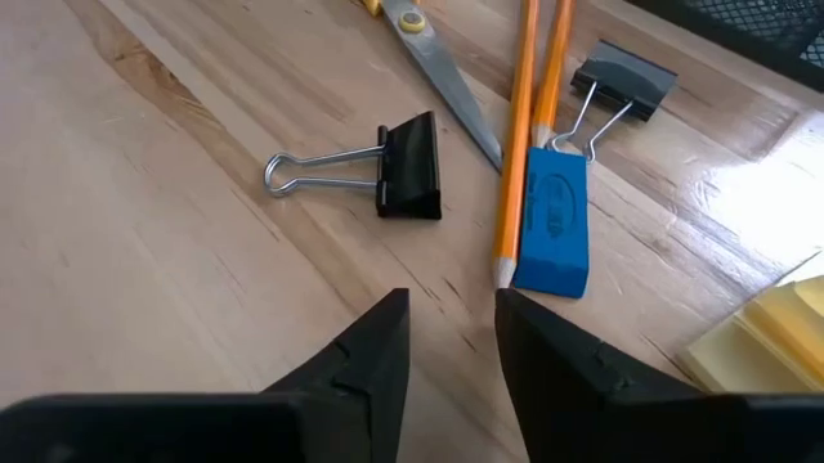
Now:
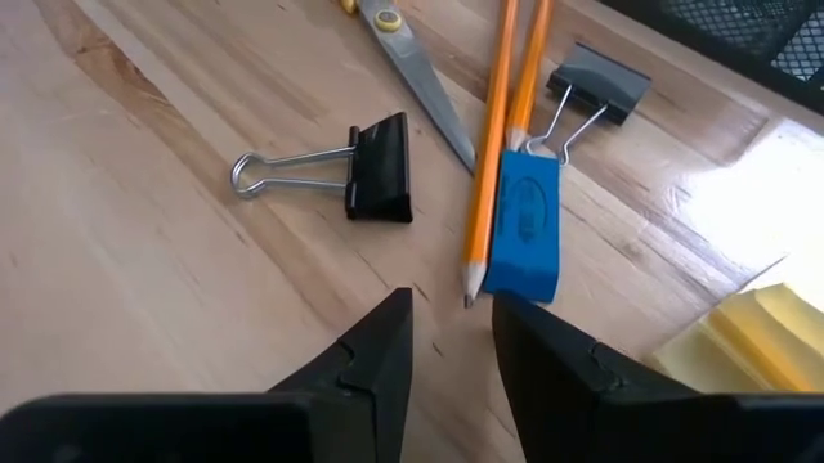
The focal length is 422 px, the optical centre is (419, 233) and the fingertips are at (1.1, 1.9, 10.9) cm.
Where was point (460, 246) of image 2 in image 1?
[490, 242]
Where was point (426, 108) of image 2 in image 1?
[452, 107]
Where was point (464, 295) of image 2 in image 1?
[494, 289]
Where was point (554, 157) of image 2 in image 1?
[580, 154]
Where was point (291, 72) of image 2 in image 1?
[319, 74]
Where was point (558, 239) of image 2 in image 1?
[586, 235]
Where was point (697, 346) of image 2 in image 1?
[732, 340]
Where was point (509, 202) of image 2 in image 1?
[537, 199]
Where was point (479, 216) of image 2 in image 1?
[508, 213]
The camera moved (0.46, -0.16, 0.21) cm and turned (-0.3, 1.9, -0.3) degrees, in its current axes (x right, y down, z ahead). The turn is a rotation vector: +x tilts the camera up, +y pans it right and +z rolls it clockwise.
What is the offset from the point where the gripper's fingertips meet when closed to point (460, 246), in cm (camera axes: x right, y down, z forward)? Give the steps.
Match in image 1: (490, 242)
Lens distortion: small
Corrected for the turn = (490, 242) rotated by (0.3, -1.9, 0.3) degrees = (476, 240)
Shift in x = 476 − 460 = 16 px
Pixels from centre = 476 − 419 = 57 px
Depth = (focal length × move right − pixels from centre × move ahead) / shift = (422 × 0.46 − 57 × 0.21) / 16 = (194.12 − 11.97) / 16 = 182.15 / 16 = 11.4 cm
Right of the camera = (x − centre x) × depth / focal length = (460 − 419) × 11.4 / 422 = 1.1 cm
Down from the camera = (y − centre y) × depth / focal length = (246 − 233) × 11.4 / 422 = 0.4 cm
Offset = (right, down, depth) − fingertips = (1.1, 0.4, 11.4) − (1.1, 1.9, 10.9) = (0.0, -1.5, 0.5) cm
Is that point where the fingertips would close? maybe
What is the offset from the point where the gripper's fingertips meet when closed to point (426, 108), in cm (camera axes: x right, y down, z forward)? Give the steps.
Match in image 1: (452, 107)
Lens distortion: small
Corrected for the turn = (452, 107) rotated by (0.3, -1.9, 0.3) degrees = (439, 105)
Shift in x = 439 − 426 = 13 px
Pixels from centre = 439 − 419 = 20 px
Depth = (focal length × move right − pixels from centre × move ahead) / shift = (422 × 0.46 − 20 × 0.21) / 13 = (194.12 − 4.2) / 13 = 189.92 / 13 = 14.6 cm
Right of the camera = (x − centre x) × depth / focal length = (426 − 419) × 14.6 / 422 = 0.2 cm
Down from the camera = (y − centre y) × depth / focal length = (108 − 233) × 14.6 / 422 = -4.3 cm
Offset = (right, down, depth) − fingertips = (0.2, -4.3, 14.6) − (1.1, 1.9, 10.9) = (-0.9, -6.2, 3.7) cm
Is that point where the fingertips would close? no
